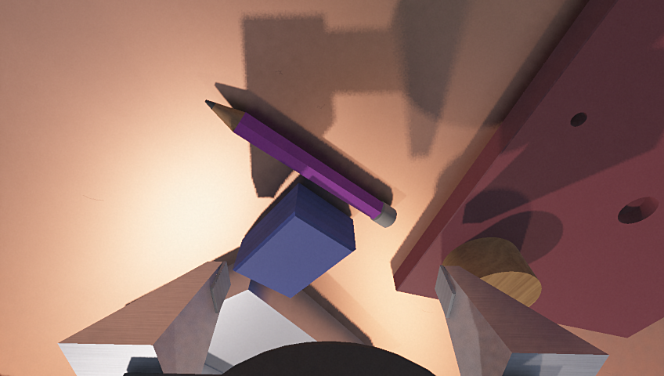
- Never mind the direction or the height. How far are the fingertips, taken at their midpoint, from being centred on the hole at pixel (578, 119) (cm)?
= 12
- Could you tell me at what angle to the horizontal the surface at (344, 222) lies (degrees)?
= 90
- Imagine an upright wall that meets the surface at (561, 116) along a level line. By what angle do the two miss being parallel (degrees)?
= 90
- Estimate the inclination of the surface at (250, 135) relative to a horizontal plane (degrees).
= 1
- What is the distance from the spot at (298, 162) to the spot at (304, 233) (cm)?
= 3
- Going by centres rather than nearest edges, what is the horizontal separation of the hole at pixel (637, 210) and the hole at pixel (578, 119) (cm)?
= 7
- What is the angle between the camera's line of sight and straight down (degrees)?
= 36
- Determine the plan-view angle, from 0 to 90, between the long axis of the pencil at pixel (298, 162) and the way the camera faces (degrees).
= 51
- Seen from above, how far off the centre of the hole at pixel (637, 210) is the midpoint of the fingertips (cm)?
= 15
